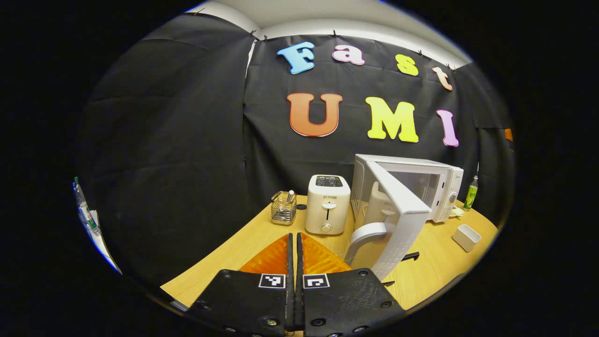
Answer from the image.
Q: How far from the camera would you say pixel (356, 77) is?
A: I'd say 66.5 cm.
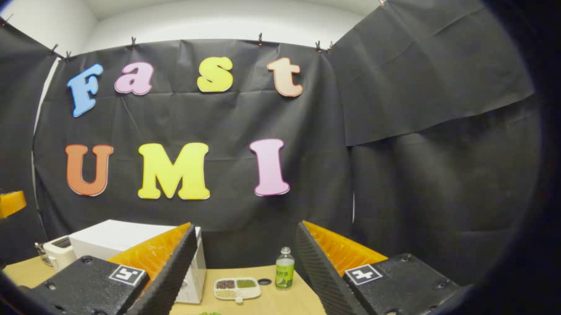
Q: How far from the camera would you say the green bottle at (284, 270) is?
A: I'd say 56.4 cm.
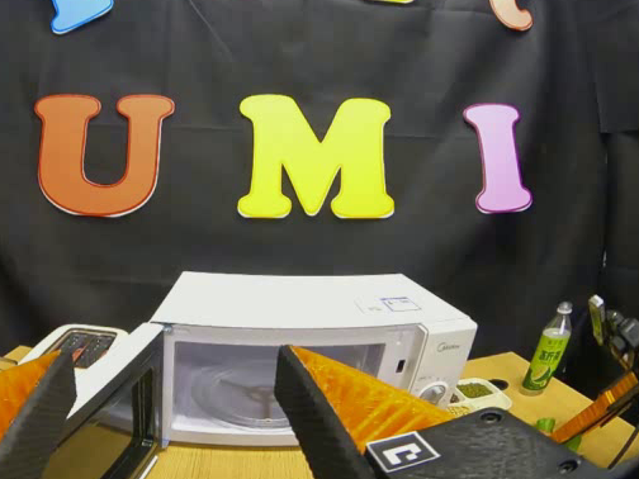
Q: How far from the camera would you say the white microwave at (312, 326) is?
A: I'd say 46.2 cm.
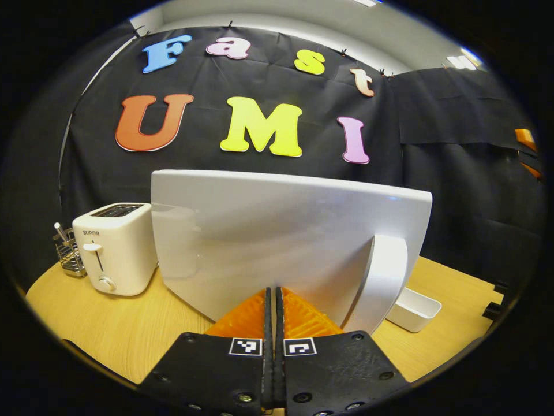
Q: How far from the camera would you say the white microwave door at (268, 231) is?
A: I'd say 14.6 cm.
